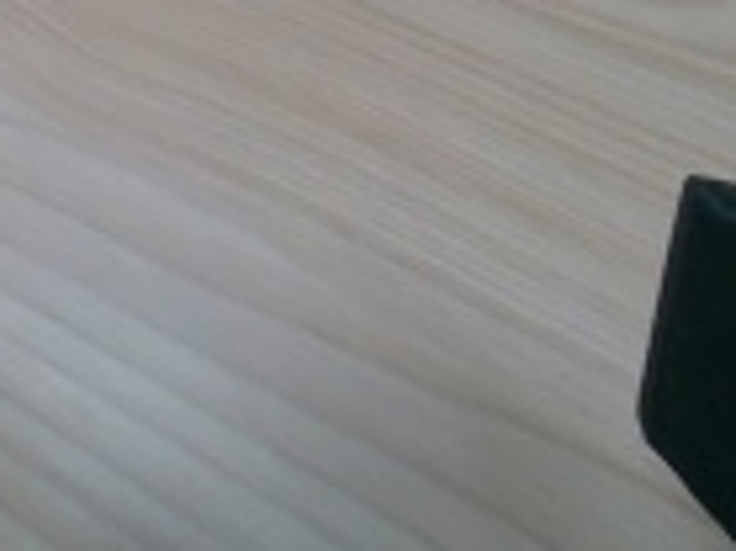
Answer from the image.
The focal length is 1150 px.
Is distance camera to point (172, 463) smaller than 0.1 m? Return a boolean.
false
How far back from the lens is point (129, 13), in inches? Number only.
7.7
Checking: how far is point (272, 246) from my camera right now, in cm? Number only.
17.5
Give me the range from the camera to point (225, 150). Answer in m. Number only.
0.184
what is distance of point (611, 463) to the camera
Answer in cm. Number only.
16.6
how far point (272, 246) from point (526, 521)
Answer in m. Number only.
0.052
